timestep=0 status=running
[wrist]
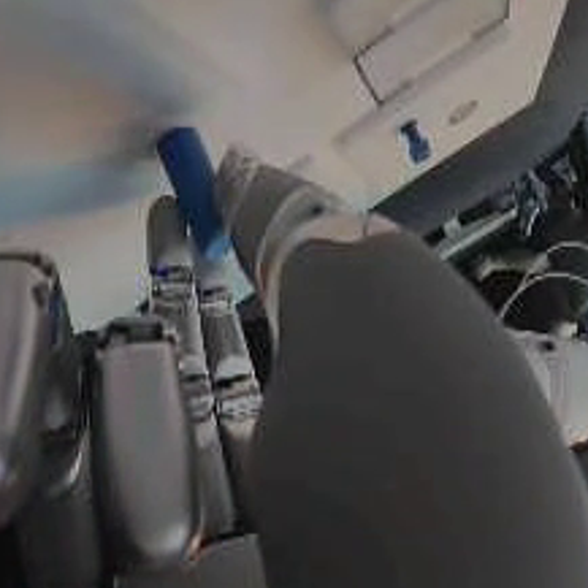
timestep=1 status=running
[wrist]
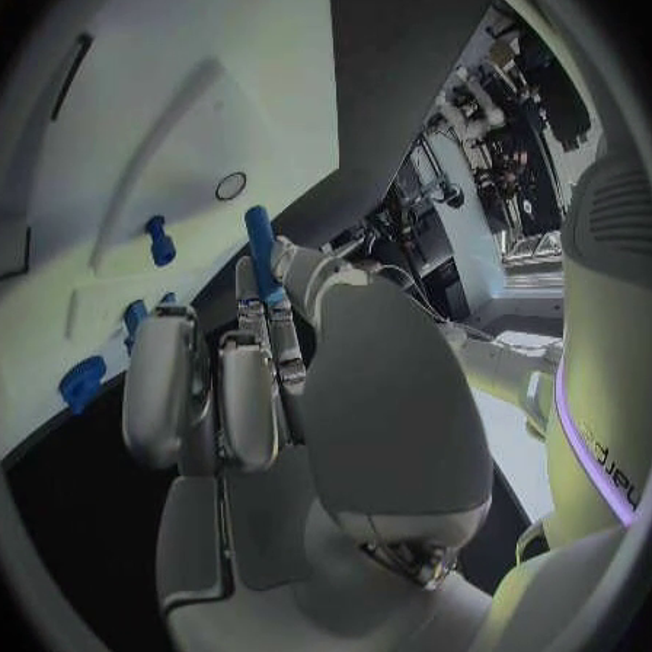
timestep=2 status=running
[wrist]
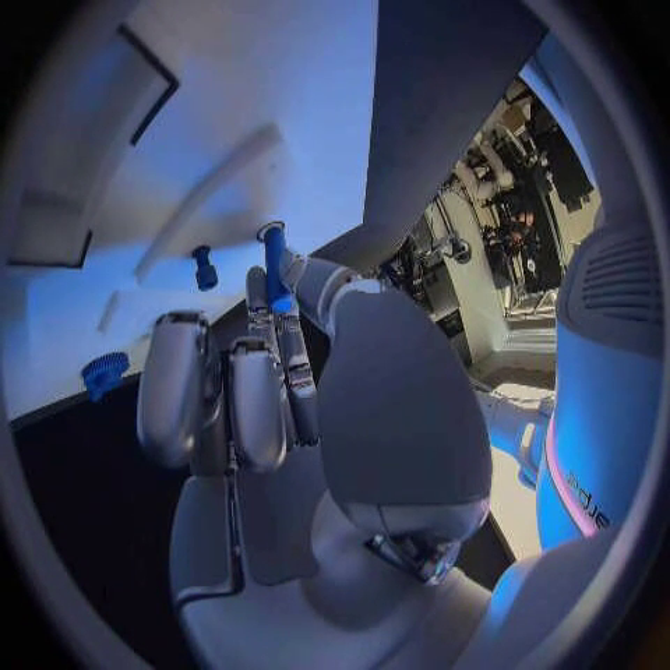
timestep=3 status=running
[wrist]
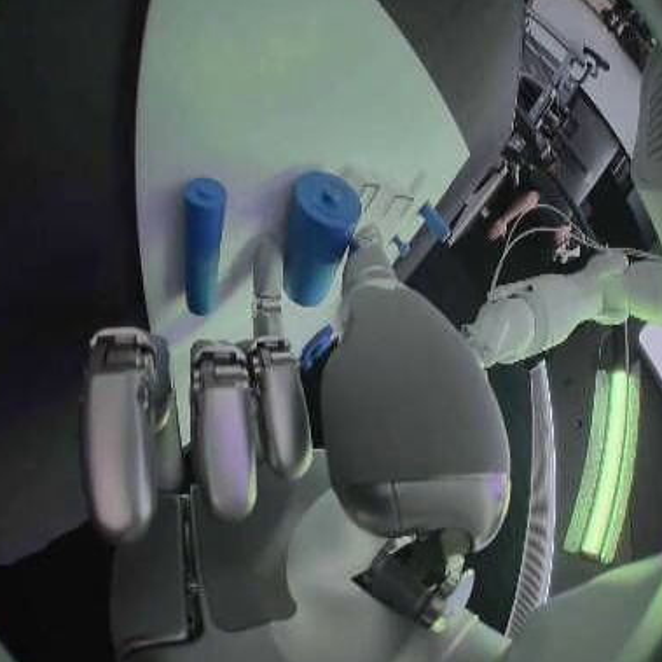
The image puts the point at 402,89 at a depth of 10.3 centimetres.
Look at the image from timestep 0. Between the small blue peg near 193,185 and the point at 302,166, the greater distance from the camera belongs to the point at 302,166.
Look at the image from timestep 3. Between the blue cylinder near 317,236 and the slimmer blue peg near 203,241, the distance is 5.4 centimetres.
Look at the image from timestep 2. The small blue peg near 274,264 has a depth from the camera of 12.5 centimetres.
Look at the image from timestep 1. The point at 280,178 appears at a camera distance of 14.1 centimetres.
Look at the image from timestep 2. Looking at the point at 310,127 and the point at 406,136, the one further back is the point at 406,136.
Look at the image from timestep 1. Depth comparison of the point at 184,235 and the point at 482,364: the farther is the point at 482,364.
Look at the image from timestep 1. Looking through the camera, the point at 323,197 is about 24.7 centimetres away.
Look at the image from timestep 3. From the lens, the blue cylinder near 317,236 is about 10.6 centimetres away.
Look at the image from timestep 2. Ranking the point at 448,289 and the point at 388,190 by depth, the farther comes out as the point at 448,289.
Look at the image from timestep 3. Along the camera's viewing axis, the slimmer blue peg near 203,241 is 6.9 centimetres out.
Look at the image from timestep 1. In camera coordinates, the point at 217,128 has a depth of 6.5 centimetres.
